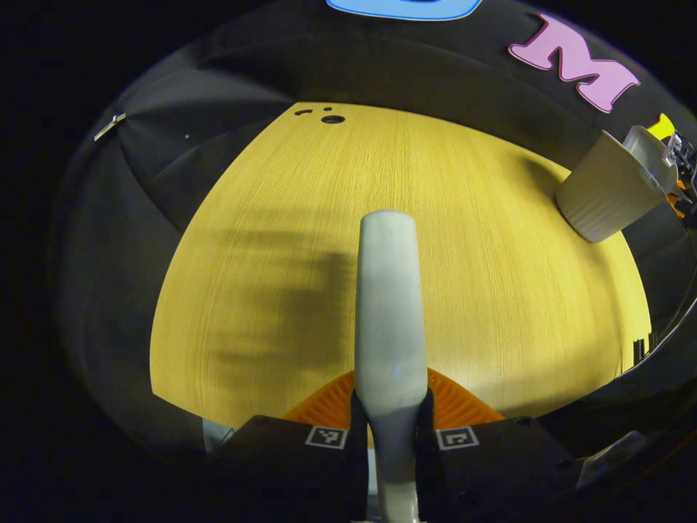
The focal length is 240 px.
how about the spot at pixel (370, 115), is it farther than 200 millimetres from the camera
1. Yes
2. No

1.

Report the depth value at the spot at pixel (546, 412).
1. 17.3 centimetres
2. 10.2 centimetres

1.

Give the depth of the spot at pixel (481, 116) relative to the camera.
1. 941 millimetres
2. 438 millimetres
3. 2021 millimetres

2.

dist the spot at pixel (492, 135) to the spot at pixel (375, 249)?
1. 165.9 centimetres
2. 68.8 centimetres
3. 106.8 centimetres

2.

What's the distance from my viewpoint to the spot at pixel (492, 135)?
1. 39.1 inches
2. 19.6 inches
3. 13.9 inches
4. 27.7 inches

2.

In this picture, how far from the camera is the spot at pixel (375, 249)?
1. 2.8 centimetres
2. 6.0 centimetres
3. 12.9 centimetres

3.

